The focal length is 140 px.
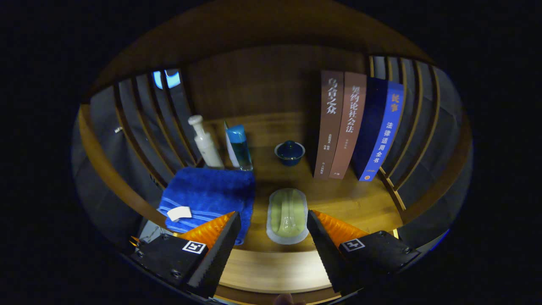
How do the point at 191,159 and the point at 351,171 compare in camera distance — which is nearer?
the point at 351,171

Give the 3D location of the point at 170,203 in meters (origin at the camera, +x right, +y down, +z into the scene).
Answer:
(-0.193, 0.096, 0.190)

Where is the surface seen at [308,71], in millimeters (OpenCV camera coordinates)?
(85, -247, 275)

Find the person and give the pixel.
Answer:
(282, 300)

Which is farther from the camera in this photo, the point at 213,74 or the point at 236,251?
the point at 213,74

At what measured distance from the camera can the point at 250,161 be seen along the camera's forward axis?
343 mm

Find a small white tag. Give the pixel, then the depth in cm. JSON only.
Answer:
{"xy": [179, 213], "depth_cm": 18.2}

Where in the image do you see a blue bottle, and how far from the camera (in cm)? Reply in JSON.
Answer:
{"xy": [238, 146], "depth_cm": 29.8}

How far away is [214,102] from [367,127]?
39.3 cm

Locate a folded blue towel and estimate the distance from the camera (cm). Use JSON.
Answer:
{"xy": [207, 192], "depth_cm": 22.9}

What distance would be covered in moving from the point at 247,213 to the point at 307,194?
133 millimetres

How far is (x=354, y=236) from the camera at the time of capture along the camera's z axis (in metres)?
0.076

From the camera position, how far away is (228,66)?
0.265 metres

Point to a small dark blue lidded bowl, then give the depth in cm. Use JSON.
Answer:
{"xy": [289, 152], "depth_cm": 34.1}

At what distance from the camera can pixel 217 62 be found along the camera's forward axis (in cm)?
25.2

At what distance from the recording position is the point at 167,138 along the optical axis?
250mm

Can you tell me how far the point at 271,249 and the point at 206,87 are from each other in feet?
1.514

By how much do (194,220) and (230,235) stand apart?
145mm

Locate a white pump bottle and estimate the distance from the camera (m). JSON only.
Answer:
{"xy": [206, 144], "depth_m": 0.298}

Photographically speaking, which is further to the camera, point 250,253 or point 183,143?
point 183,143

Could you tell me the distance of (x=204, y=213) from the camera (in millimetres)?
196

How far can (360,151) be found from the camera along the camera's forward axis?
287mm

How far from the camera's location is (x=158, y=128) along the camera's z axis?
0.226 meters
